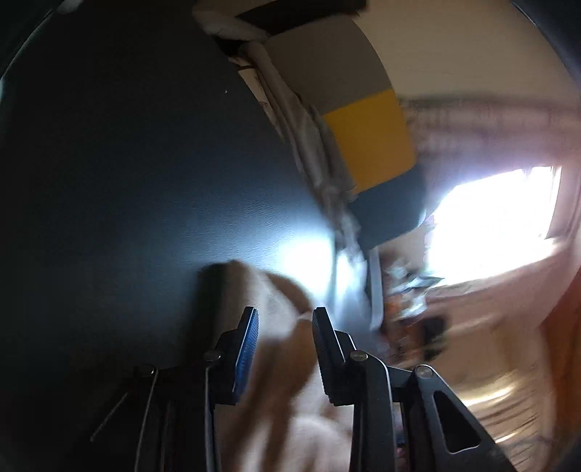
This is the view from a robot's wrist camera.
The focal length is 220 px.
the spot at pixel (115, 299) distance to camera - 9 cm
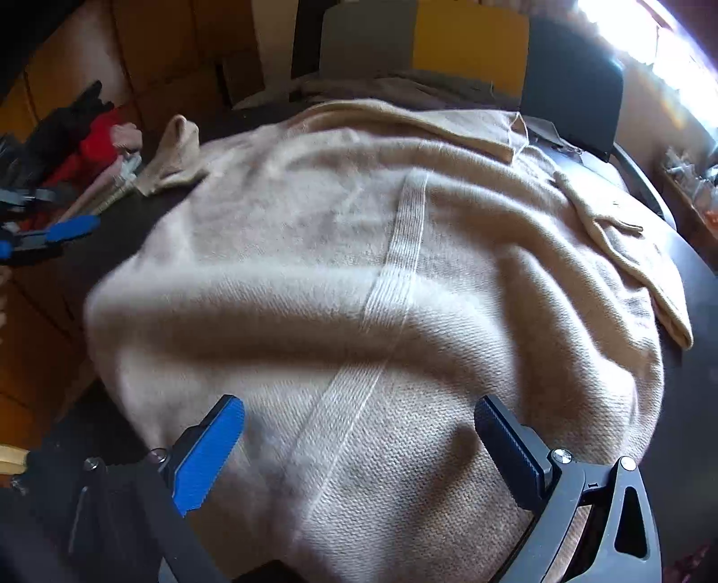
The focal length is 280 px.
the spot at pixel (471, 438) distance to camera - 12 cm
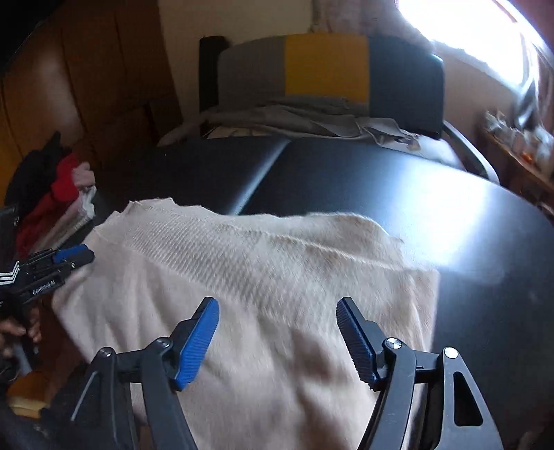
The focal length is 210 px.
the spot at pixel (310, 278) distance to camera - 19 cm
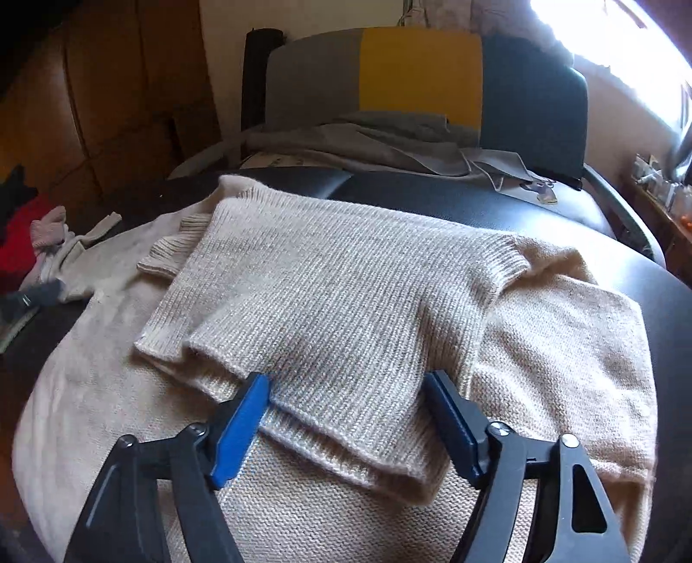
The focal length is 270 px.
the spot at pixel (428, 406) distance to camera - 10 cm
